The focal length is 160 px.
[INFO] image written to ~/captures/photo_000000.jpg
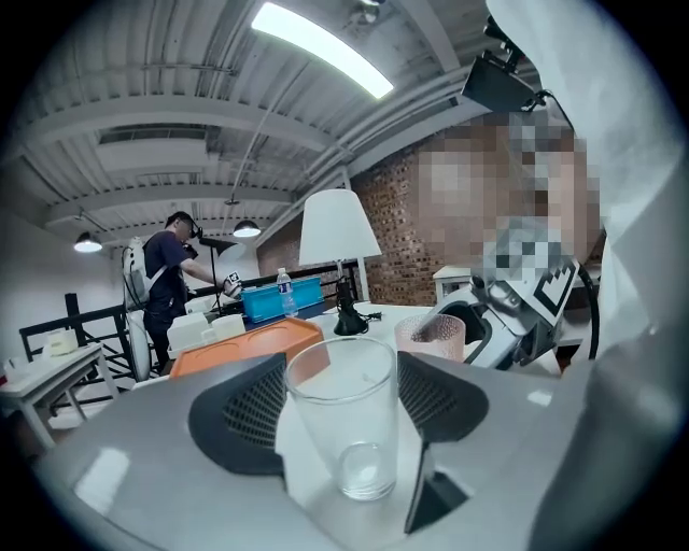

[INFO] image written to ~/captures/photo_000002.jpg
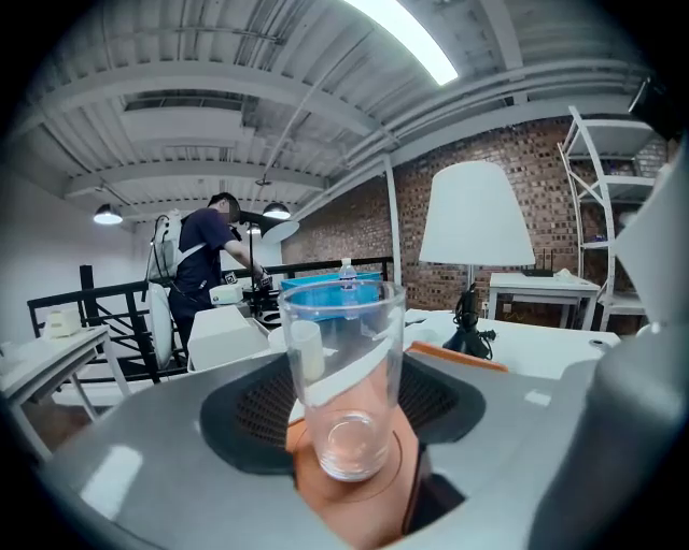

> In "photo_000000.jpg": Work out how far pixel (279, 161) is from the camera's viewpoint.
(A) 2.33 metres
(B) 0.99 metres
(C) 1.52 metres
A
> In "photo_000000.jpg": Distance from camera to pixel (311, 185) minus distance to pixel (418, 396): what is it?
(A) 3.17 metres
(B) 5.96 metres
A
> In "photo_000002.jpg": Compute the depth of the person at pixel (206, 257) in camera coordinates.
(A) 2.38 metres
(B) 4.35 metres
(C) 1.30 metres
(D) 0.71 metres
D
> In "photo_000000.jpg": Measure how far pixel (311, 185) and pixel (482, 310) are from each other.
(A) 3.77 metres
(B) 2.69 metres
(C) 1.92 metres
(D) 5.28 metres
A
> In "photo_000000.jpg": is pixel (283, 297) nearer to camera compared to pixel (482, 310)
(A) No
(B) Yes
A
